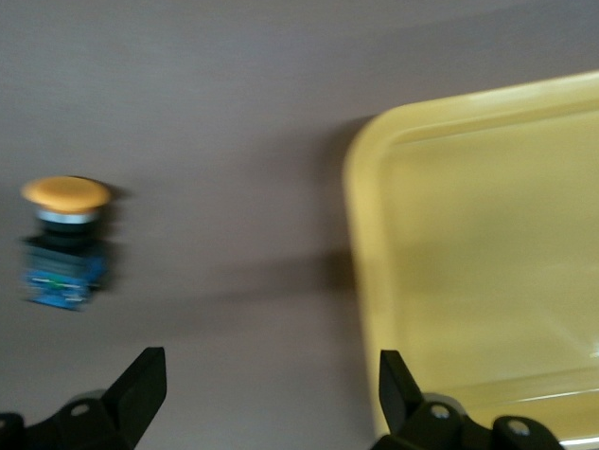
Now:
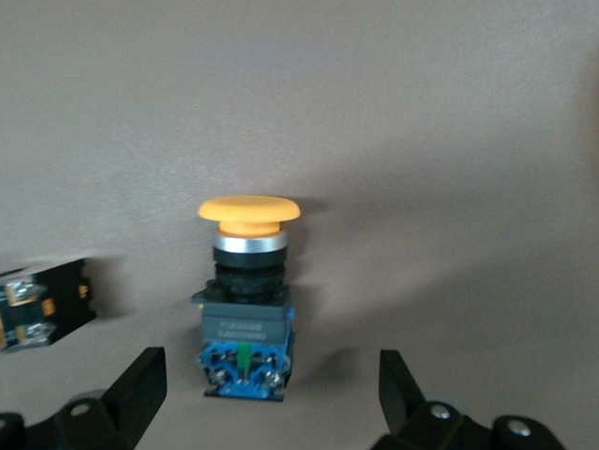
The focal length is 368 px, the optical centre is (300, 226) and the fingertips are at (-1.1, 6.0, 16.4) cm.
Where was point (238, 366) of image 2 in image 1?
[50, 287]
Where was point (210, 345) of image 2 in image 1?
[29, 272]
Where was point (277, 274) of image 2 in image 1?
[84, 237]
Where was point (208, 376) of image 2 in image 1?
[26, 289]
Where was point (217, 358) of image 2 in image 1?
[34, 280]
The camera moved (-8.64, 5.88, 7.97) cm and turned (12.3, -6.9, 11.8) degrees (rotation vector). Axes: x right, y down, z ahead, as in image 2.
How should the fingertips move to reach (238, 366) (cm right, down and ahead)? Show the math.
Match in image 1: (50, 287)
Lens distortion: small
With the camera's turn undone = (50, 287) rotated by (-12.3, 6.9, -11.8) degrees = (120, 412)
Parallax in x = 120 − 238 = -118 px
Pixels from centre = 120 − 300 = -180 px
Depth = (focal length × move right − pixels from centre × move ahead) ÷ parallax = (368 × (-8.64) − (-180) × 7.97) ÷ (-118) = (-3179.52 − (-1434.6)) ÷ (-118) = -1744.92 ÷ (-118) = 14.8 cm
Right of the camera = (x − centre x) × depth ÷ focal length = (238 − 300) × 14.8 ÷ 368 = -2.5 cm
Down from the camera = (y − centre y) × depth ÷ focal length = (366 − 226) × 14.8 ÷ 368 = 5.6 cm
Offset = (right, down, depth) − fingertips = (-2.5, 5.6, 14.8) − (-1.1, 6.0, 16.4) = (-1.4, -0.4, -1.6) cm
Between the fingers? yes
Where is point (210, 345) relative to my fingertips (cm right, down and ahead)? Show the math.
Match in image 1: (29, 272)
Lens distortion: small
With the camera's turn undone = (29, 272) rotated by (-12.3, 6.9, -11.8) degrees = (100, 399)
Parallax in x = 100 − 210 = -110 px
Pixels from centre = 100 − 300 = -200 px
Depth = (focal length × move right − pixels from centre × move ahead) ÷ parallax = (368 × (-8.64) − (-200) × 7.97) ÷ (-110) = (-3179.52 − (-1594)) ÷ (-110) = -1585.52 ÷ (-110) = 14.4 cm
Right of the camera = (x − centre x) × depth ÷ focal length = (210 − 300) × 14.4 ÷ 368 = -3.5 cm
Down from the camera = (y − centre y) × depth ÷ focal length = (345 − 226) × 14.4 ÷ 368 = 4.7 cm
Offset = (right, down, depth) − fingertips = (-3.5, 4.7, 14.4) − (-1.1, 6.0, 16.4) = (-2.4, -1.3, -2.0) cm
Between the fingers? maybe
